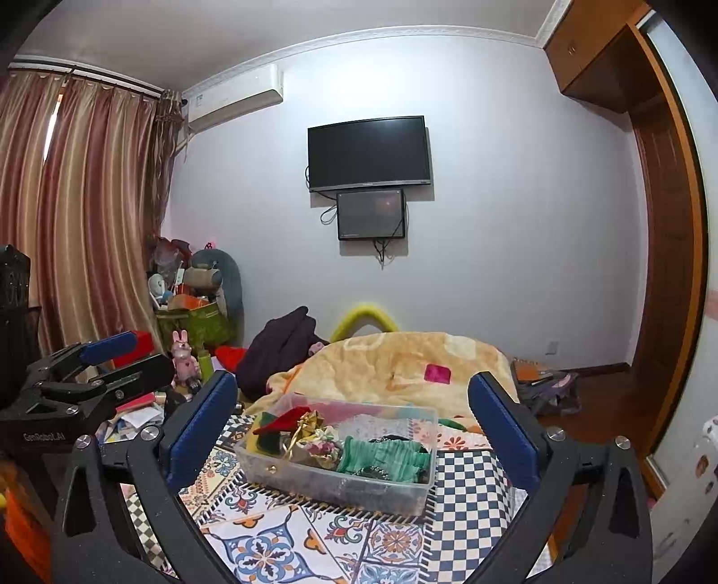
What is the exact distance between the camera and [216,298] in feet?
5.748

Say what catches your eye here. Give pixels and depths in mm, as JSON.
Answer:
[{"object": "green pleated cloth", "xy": [386, 455], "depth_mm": 294}]

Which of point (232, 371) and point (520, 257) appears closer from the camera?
point (232, 371)

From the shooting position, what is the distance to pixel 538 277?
1.439m

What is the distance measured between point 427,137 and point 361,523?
175.8 centimetres

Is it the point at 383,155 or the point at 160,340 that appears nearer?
the point at 383,155

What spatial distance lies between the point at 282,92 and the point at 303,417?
2.040 meters

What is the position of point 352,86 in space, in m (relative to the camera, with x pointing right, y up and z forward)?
(0.007, 1.391, 1.441)

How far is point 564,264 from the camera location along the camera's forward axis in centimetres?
137.4

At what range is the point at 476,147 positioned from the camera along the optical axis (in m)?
1.370

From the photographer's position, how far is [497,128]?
130.3 cm

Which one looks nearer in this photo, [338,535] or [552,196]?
[338,535]

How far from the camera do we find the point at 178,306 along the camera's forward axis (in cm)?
148.0

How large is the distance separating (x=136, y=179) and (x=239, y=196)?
88.8 cm

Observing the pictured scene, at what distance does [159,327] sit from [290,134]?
1588 millimetres

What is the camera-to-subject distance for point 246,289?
1896mm

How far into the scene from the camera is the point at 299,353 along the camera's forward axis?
3.392ft

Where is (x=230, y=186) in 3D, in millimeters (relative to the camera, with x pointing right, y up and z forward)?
(-875, 811, 1767)
